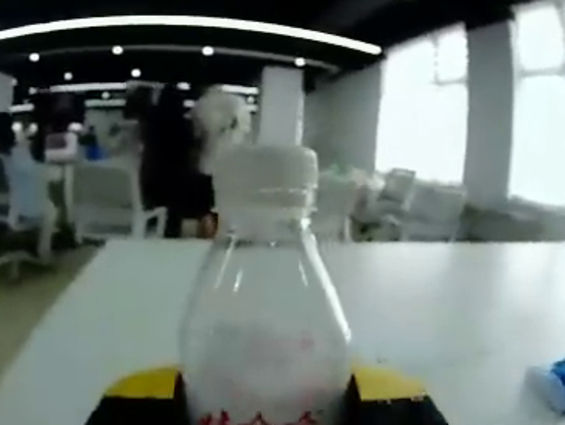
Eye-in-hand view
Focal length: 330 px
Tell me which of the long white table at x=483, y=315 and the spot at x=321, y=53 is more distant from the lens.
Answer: The spot at x=321, y=53
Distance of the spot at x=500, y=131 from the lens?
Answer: 244.8 cm
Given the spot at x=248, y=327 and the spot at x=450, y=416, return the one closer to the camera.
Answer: The spot at x=248, y=327
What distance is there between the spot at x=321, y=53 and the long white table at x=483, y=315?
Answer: 518.0 cm
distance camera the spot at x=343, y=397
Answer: 8.3 cm
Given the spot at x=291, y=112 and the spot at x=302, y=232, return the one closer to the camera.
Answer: The spot at x=302, y=232
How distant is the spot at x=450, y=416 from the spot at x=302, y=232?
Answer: 35.0 cm
